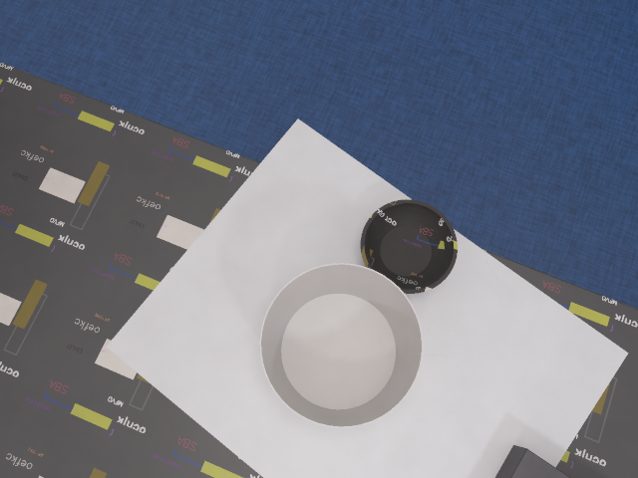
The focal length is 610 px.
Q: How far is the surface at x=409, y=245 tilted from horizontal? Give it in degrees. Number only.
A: 0
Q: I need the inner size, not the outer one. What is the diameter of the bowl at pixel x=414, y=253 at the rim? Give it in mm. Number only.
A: 100
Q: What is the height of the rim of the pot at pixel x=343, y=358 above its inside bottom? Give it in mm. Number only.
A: 102
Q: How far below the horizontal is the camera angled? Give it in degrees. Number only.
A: 76
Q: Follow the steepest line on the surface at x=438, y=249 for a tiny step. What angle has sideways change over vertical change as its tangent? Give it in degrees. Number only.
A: 49
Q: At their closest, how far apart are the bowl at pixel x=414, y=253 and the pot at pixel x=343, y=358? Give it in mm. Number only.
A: 15
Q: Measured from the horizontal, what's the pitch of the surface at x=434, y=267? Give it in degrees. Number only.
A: 42
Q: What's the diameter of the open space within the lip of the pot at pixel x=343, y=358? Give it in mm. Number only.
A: 152
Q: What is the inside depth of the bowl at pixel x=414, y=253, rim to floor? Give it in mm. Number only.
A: 26
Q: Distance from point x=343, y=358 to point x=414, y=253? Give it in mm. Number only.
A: 145
